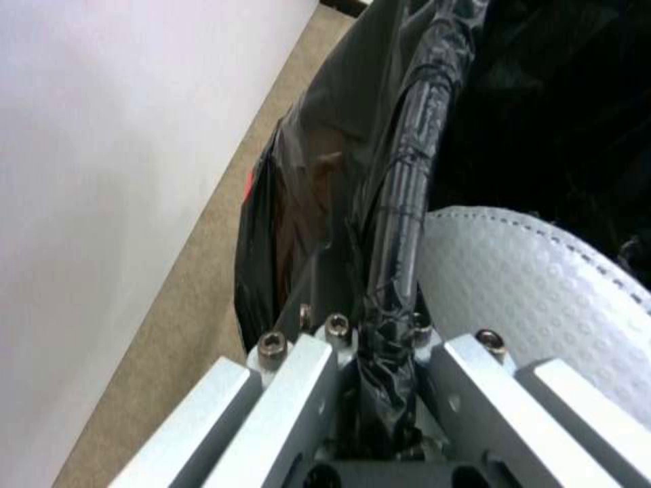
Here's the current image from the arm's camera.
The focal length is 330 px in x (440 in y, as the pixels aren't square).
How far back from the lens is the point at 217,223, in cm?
67.0

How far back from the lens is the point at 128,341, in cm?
48.4

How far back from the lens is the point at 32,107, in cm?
26.4

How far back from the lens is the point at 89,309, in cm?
38.5

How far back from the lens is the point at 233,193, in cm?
71.5

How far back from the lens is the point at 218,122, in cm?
62.3

